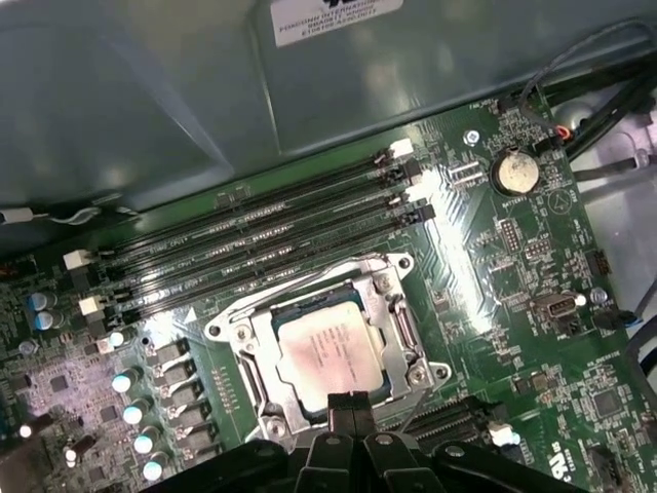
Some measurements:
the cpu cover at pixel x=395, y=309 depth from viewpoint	18.9 cm.
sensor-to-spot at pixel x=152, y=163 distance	14.4 cm.
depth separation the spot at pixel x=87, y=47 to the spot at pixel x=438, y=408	12.3 cm.
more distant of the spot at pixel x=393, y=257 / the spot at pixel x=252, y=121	The spot at pixel x=393, y=257.
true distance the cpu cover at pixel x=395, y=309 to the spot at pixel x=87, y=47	15.3 cm.
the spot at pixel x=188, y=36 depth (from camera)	7.7 cm.
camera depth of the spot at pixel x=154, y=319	18.8 cm.
